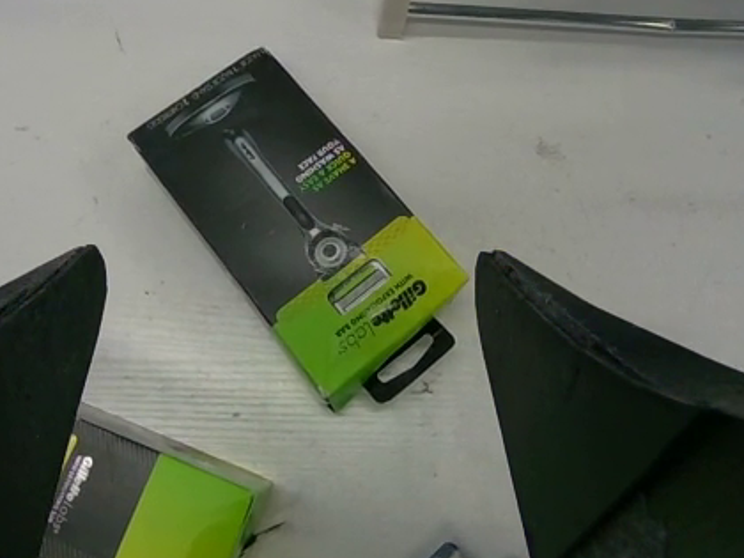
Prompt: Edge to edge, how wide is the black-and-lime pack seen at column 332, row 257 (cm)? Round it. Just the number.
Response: 9

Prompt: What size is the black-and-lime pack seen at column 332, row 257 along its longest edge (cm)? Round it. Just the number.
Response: 20

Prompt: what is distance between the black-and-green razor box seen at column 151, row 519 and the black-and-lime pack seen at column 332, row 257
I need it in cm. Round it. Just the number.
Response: 15

